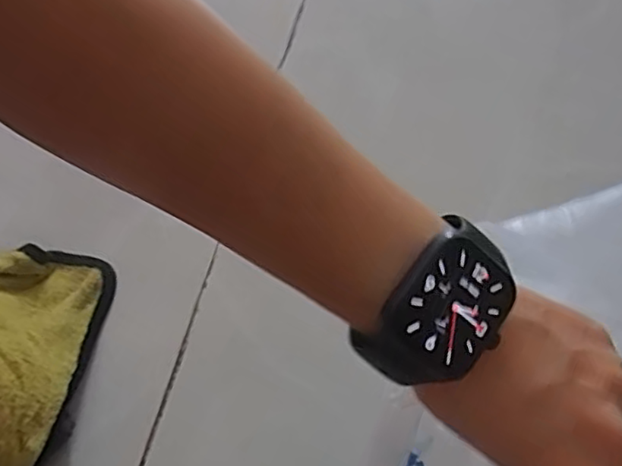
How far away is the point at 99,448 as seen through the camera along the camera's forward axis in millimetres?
399

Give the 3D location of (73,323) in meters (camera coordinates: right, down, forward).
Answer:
(-0.156, 0.058, 0.421)

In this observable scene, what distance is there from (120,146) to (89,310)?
0.819 feet

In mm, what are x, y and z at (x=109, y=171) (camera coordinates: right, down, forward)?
(-71, -23, 220)

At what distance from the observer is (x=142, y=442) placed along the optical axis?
0.40 m

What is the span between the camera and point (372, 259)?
210 mm

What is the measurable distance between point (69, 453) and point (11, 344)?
7.6cm

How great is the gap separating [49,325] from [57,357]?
0.02 meters

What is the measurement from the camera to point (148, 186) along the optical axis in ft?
0.72

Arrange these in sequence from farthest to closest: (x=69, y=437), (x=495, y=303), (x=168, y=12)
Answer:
(x=69, y=437) → (x=495, y=303) → (x=168, y=12)

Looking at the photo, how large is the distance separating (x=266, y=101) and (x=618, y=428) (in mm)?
168

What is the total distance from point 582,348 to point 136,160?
17.7 cm

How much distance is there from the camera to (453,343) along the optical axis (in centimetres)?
21.0

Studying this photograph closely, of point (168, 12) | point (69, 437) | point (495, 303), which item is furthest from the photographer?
point (69, 437)

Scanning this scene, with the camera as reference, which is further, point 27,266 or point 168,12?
point 27,266

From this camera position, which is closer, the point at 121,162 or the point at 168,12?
the point at 168,12

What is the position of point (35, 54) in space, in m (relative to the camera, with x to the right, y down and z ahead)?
(-0.087, -0.057, 0.195)

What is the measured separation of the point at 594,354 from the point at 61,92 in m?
0.21

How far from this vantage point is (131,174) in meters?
0.22

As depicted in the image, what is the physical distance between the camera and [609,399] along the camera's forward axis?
222 millimetres

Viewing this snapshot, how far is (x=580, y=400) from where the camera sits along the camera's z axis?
0.716ft

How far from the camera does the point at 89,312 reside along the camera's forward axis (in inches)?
16.97

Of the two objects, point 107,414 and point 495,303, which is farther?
point 107,414
